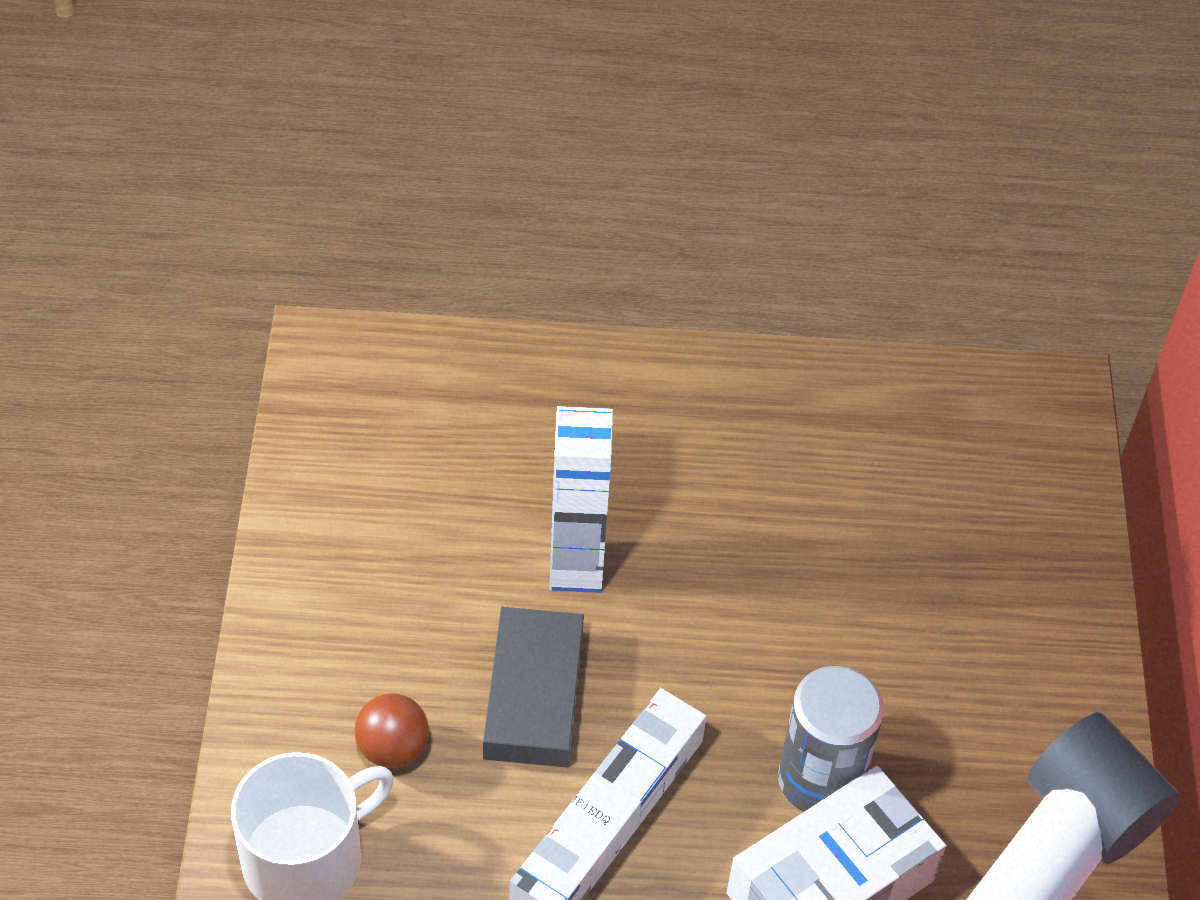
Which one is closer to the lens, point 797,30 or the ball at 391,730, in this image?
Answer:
The ball at 391,730
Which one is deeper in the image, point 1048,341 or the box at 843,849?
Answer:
Point 1048,341
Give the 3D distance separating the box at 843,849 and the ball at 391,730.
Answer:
1.1 feet
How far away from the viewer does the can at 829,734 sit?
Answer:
5.4 feet
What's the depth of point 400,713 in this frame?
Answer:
5.6 feet
